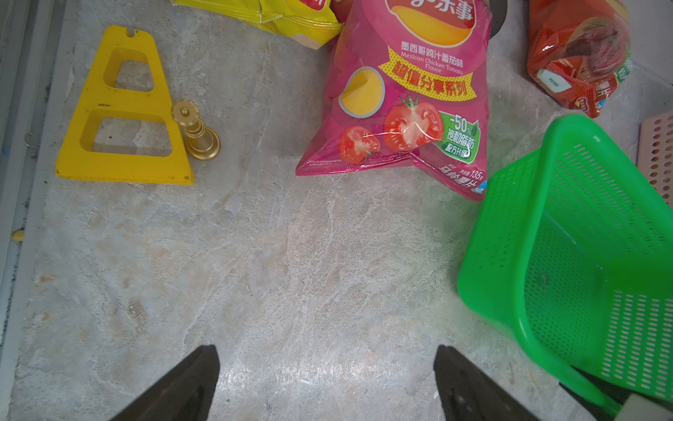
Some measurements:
the spot at pixel (327, 20) range from camera ... 21.6cm
the spot at pixel (163, 290) range from camera ... 21.5cm
the spot at pixel (459, 37) range from camera ... 21.6cm
the spot at pixel (501, 339) range from camera ... 33.2cm
the spot at pixel (211, 15) range from camera ... 24.2cm
the spot at pixel (398, 28) range from camera ... 20.3cm
the spot at pixel (310, 150) range from camera ... 21.7cm
